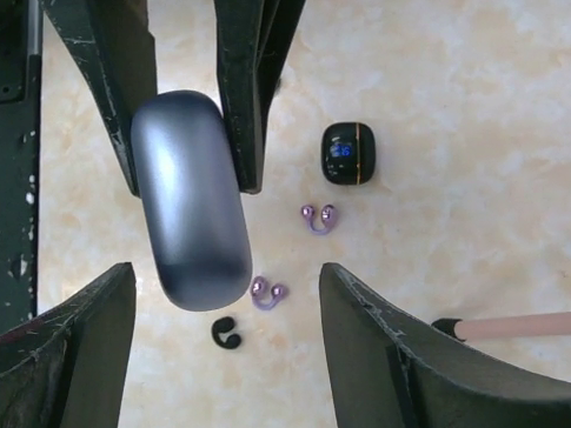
Seen from the camera, point <370, 227> lies at a depth of 43.2cm.
The estimated depth of point <191, 100> from the camera is 13.6cm.
The camera sees point <557, 221> at a depth of 42.7cm.
The distance from the camera to point <486, 67> is 45.4cm.
Going straight from point <557, 221> to point <370, 227> covers 14.8cm.
Point <185, 398> and point <128, 342> differ in depth, and the closer of them is point <128, 342>.
Seen from the camera, point <472, 13> lies at a depth of 46.4cm.
Between point <191, 100> and point <185, 398>, the distance is 33.5cm.
